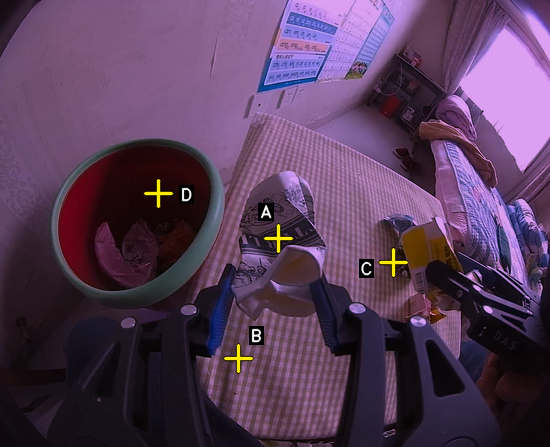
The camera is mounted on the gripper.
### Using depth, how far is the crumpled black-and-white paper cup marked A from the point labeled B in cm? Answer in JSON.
{"answer_cm": 16}

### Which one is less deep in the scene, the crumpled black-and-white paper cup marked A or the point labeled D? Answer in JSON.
{"answer": "crumpled black-and-white paper cup marked A"}

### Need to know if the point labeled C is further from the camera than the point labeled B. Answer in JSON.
{"answer": true}

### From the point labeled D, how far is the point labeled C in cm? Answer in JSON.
{"answer_cm": 43}

